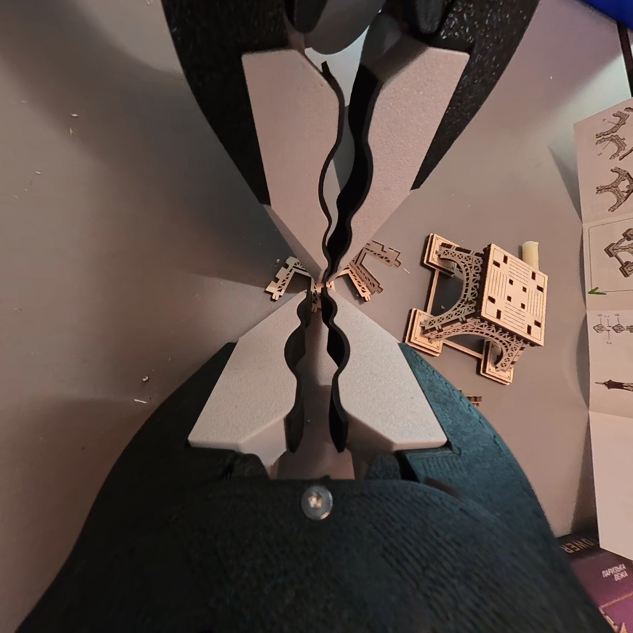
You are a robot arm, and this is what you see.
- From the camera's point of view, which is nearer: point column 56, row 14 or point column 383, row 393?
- Point column 383, row 393
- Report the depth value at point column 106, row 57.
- 6.0 in
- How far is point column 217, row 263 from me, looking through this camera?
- 5.8 in
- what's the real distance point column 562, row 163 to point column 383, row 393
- 13.0 in
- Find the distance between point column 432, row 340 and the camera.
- 6.5 in
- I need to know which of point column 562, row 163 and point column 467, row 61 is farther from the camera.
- Point column 562, row 163
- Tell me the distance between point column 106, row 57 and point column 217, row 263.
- 5.3 in
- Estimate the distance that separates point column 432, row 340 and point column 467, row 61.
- 5.1 in
